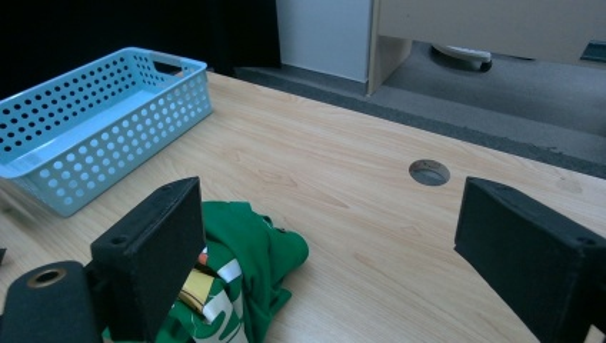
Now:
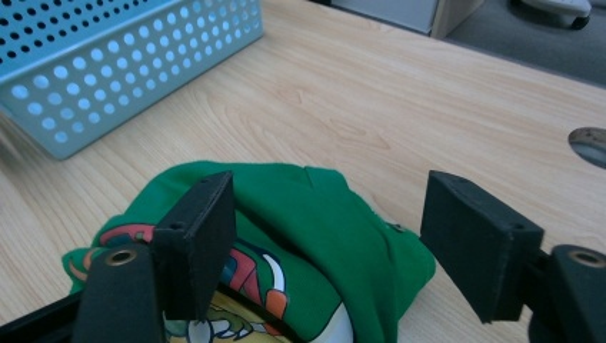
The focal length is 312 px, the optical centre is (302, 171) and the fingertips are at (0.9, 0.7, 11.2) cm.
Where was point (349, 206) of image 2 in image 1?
[248, 219]
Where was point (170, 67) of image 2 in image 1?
[144, 144]
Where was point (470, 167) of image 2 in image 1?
[347, 193]
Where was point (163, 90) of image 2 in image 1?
[139, 160]
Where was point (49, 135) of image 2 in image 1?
[60, 200]
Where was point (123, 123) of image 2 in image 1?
[111, 186]
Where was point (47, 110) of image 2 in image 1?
[60, 183]
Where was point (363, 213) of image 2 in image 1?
[256, 222]
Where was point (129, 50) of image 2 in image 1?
[115, 137]
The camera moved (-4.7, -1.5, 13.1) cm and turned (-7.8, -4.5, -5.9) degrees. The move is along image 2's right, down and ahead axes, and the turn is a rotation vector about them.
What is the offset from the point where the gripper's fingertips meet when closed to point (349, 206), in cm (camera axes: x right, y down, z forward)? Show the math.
Same point in image 1: (248, 219)
Lens distortion: small
Corrected for the turn = (248, 219) rotated by (7.8, 4.5, 5.9) degrees = (271, 172)
Disparity in x = 271 - 349 = -78 px
Pixels from centre = 271 - 302 = -31 px
Depth = (focal length · move right - pixels from centre · move ahead) / disparity = (312 · (-4.7) - (-31) · 13.1) / (-78) = (-1466.4 - (-406.1)) / (-78) = -1060.3 / (-78) = 13.6 cm
Right of the camera = (x - centre x) · depth / focal length = (349 - 302) · 13.6 / 312 = 2.0 cm
Down from the camera = (y - centre y) · depth / focal length = (206 - 171) · 13.6 / 312 = 1.5 cm
Offset = (right, down, depth) - fingertips = (2.0, 1.5, 13.6) - (0.9, 0.7, 11.2) = (1.1, 0.8, 2.4) cm
Would closing now pinch that exact spot? no
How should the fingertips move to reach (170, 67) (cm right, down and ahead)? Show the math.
Same point in image 1: (144, 144)
Lens distortion: small
Corrected for the turn = (144, 144) rotated by (7.8, 4.5, 5.9) degrees = (176, 87)
Disparity in y = 87 - 67 = 20 px
Pixels from centre = 87 - 171 = -84 px
Depth = (focal length · move down - pixels from centre · move ahead) / disparity = (312 · (-1.5) - (-84) · 13.1) / 20 = (-468 - (-1100.4)) / 20 = 632.4 / 20 = 31.6 cm
Right of the camera = (x - centre x) · depth / focal length = (170 - 302) · 31.6 / 312 = -13.4 cm
Down from the camera = (y - centre y) · depth / focal length = (67 - 171) · 31.6 / 312 = -10.5 cm
Offset = (right, down, depth) - fingertips = (-13.4, -10.5, 31.6) - (0.9, 0.7, 11.2) = (-14.3, -11.2, 20.4) cm
Would closing now pinch that exact spot? no
